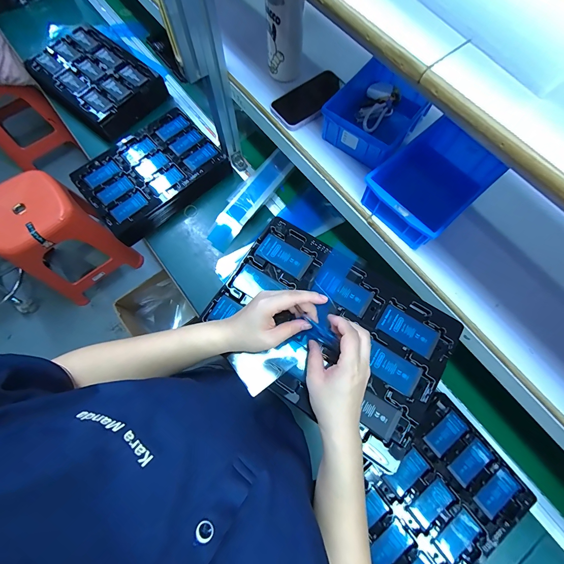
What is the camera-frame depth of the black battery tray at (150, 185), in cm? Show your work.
Opposite edges: (97, 215), (207, 136)
True span across the line of sight ≈ 35.1 cm
Span in the image = √((207 - 97)² + (215 - 136)²) = 135 px
Focal length ≈ 290 px
Depth = focal length · true span / span in the image = 290 · 35.1 / 135 = 75.4 cm
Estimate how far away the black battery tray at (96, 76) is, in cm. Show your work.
Opposite edges: (49, 42), (143, 118)
True span across the line of sight ≈ 35.3 cm
Span in the image = √((143 - 49)² + (118 - 42)²) = 121 px
Depth = focal length · true span / span in the image = 290 · 35.3 / 121 = 84.6 cm
